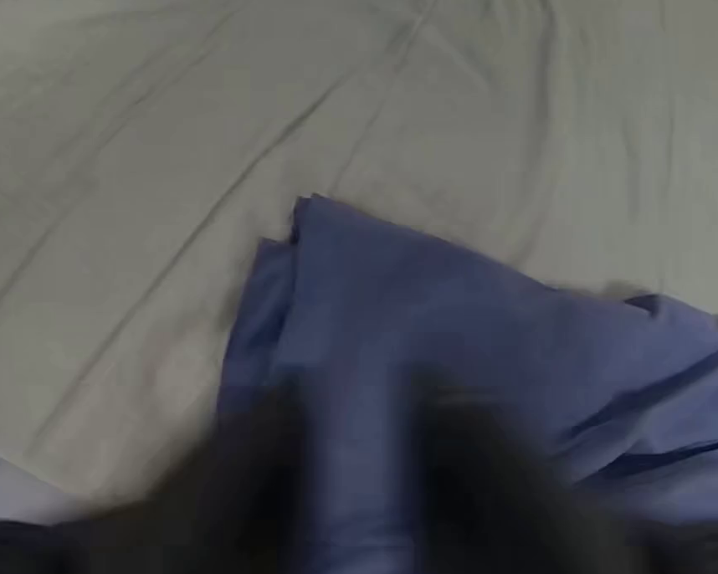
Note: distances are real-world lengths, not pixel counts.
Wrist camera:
- Distance, the spot at (152, 371) to the spot at (651, 220)? A rough figure will do. Reply in plain English.
- About 34cm apart.
- Which of these is closer to the viewer: the spot at (595, 54) or the spot at (348, 238)? Reply in plain English.
- Should be the spot at (348, 238).
- Along the viewing direction, how far away is the spot at (81, 79)? A rough figure will do. Reply in plain English.
- Around 21cm.
- Tell me how far into the scene the spot at (651, 220) sits, measured from the camera. A rough figure will do. Reply in plain English.
- Around 31cm.
